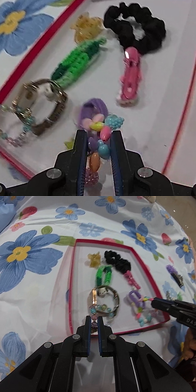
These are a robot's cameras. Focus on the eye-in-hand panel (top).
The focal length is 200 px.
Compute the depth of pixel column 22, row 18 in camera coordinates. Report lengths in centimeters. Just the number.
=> 37.1
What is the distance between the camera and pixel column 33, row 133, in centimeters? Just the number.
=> 19.6
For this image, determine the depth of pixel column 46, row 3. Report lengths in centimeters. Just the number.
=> 35.8
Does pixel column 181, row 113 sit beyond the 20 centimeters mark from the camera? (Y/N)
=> N
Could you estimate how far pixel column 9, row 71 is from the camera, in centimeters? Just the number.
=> 28.7
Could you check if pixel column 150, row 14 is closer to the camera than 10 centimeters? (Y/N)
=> N
